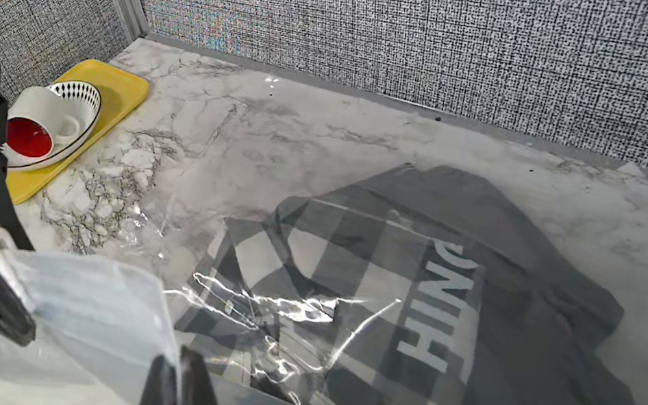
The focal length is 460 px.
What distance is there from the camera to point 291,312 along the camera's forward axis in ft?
1.663

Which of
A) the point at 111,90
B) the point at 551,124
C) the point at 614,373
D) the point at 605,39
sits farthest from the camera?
the point at 111,90

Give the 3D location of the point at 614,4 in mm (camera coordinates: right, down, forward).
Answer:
(270, -186, 533)

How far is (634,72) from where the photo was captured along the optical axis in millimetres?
570

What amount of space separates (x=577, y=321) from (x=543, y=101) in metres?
0.246

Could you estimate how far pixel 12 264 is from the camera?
14.8 cm

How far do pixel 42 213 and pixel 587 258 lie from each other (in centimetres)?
64.4

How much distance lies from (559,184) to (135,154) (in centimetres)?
53.5

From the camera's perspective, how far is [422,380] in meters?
0.468

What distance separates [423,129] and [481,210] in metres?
0.135

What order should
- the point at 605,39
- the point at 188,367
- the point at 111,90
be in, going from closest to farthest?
1. the point at 188,367
2. the point at 605,39
3. the point at 111,90

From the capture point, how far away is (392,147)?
0.649m

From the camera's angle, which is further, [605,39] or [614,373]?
[605,39]

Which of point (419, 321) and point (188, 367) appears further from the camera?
point (419, 321)

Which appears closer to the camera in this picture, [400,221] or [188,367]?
[188,367]

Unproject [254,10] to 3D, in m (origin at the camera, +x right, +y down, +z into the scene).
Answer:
(-0.117, -0.309, 0.767)

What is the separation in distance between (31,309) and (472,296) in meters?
0.434

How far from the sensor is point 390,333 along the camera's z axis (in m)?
0.494

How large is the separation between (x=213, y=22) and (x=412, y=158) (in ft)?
1.493

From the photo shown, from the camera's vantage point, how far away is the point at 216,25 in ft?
2.746

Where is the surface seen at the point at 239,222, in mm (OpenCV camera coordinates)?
(-108, 23, 583)

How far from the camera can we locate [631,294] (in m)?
0.519

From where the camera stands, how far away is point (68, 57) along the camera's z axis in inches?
33.00
